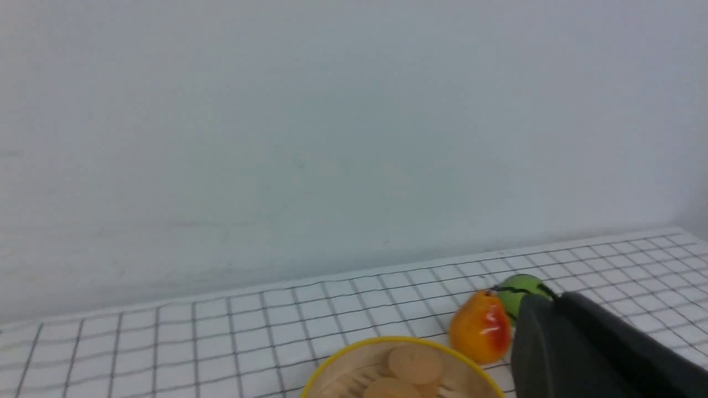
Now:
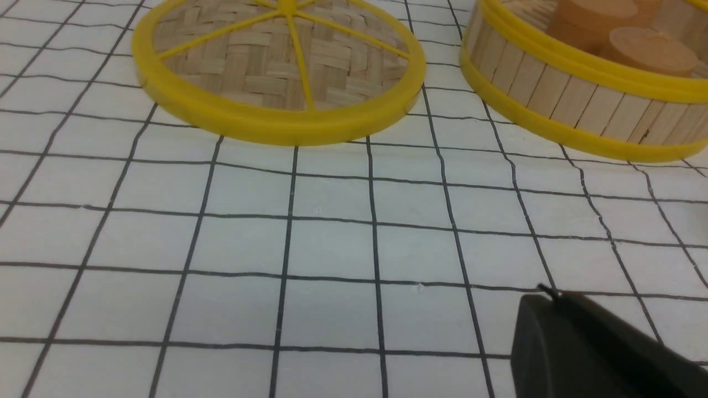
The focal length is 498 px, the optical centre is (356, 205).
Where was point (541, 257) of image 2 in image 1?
out of view
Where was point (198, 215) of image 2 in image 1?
out of view
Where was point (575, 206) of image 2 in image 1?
out of view
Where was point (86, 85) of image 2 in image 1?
out of view
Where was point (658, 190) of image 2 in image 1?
out of view
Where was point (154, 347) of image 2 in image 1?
out of view
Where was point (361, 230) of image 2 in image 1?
out of view
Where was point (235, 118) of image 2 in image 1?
out of view
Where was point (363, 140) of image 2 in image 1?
out of view
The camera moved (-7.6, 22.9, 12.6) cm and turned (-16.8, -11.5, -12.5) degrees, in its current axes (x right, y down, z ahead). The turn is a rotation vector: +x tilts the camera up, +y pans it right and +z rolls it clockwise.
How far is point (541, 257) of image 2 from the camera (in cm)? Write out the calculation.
In image 1: out of view, so can't triangulate
Depth by eye ≈ 29.8 cm
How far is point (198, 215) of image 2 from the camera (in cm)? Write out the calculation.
In image 1: out of view, so can't triangulate
Depth by eye ≈ 28.4 cm
